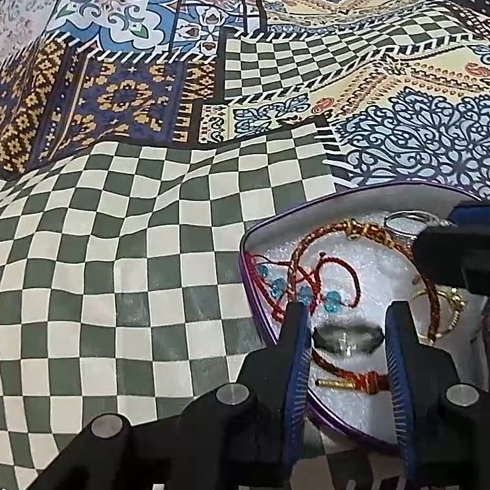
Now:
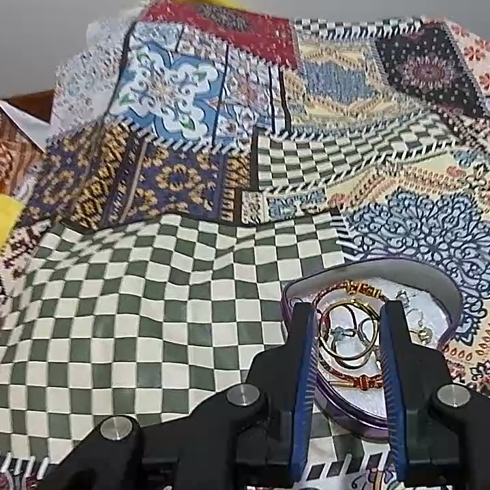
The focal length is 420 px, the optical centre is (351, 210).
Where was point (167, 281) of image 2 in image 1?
[91, 233]
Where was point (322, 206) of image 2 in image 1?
[304, 115]
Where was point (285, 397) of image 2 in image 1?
on the gripper
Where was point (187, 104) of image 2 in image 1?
[140, 10]
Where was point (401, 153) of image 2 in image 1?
[405, 48]
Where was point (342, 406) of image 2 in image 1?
[338, 427]
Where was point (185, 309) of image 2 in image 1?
[111, 273]
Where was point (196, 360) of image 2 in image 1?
[127, 349]
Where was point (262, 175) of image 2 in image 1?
[229, 83]
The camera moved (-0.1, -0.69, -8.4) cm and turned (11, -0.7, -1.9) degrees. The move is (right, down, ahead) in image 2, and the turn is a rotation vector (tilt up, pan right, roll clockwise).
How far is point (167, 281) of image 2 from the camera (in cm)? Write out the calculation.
Match in image 1: (91, 233)
Lens distortion: too large to triangulate
Depth by eye ≈ 24.4 cm
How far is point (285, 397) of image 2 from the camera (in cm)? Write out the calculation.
Match in image 1: it moves with the camera, so can't triangulate
Depth by eye ≈ 8.0 cm
